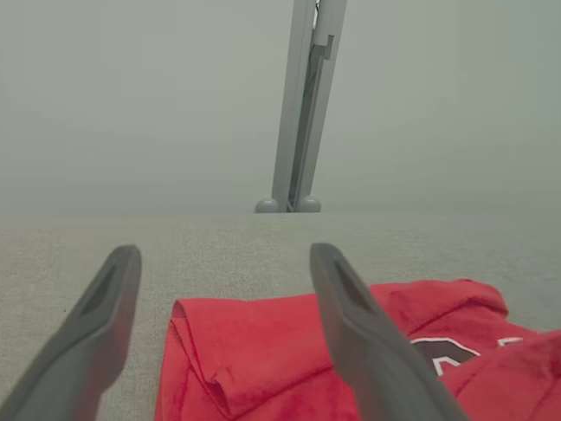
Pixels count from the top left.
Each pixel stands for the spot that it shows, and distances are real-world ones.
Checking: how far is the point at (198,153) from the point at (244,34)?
Roughly 188 millimetres in a straight line.
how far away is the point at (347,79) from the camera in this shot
Estimated at 663 millimetres.
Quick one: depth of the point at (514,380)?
About 199 millimetres.
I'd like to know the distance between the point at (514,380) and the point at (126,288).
Just about 190 millimetres.
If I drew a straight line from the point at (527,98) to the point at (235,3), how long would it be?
About 491 millimetres apart.
